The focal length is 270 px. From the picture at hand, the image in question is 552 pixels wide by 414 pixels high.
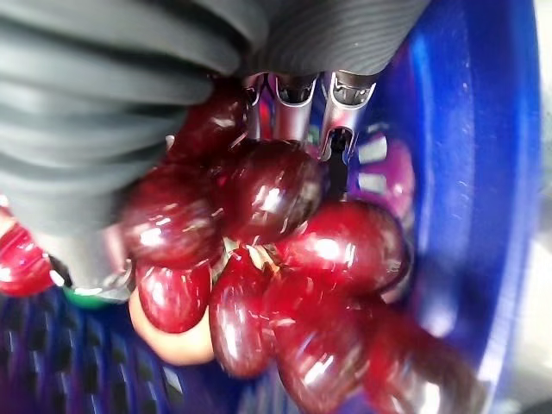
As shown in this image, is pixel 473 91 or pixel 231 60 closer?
pixel 231 60

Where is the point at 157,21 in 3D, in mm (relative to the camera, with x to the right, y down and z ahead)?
(-17, -33, 46)

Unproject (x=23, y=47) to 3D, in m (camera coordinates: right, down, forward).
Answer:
(-0.034, -0.025, 0.039)

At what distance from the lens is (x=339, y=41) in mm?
70

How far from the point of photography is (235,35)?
55 mm

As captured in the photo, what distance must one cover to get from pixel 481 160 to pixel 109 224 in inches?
5.47

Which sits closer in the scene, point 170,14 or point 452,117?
point 170,14

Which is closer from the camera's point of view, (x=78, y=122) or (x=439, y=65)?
(x=78, y=122)

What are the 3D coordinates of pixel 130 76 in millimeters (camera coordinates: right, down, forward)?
(-23, -26, 50)

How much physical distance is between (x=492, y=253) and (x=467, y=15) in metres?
0.094

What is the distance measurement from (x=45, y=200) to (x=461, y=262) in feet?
0.497

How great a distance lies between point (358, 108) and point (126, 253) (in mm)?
93

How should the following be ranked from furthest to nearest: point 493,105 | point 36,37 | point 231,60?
point 493,105 → point 231,60 → point 36,37

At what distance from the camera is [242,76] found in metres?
0.077

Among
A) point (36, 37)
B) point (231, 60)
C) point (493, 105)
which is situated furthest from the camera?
point (493, 105)

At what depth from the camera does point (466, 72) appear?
0.112 meters

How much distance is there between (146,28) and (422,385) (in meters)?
0.103

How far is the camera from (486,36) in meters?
0.104

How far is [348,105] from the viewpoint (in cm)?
10.6

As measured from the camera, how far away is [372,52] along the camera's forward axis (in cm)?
7.4

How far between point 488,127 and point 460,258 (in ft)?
0.184

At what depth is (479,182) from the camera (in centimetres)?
11.3

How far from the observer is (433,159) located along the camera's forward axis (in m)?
0.125
